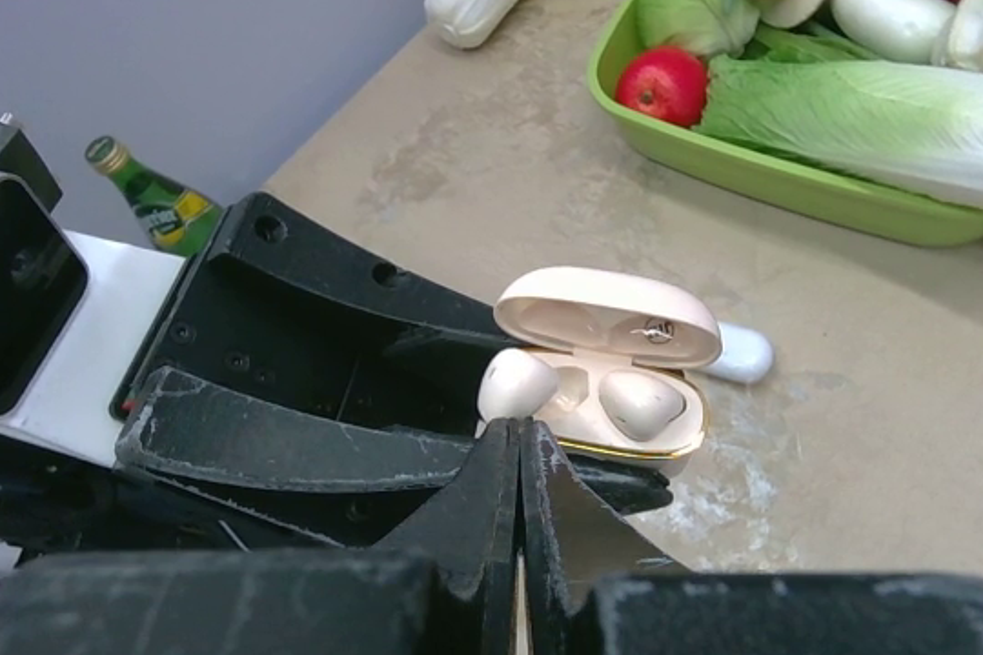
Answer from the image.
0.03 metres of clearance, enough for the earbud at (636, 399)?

Yep

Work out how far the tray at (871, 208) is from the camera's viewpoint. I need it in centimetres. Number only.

49

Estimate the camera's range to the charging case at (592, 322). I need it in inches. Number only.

7

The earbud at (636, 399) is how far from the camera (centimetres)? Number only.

16

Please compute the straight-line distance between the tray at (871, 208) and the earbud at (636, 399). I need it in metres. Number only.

0.41

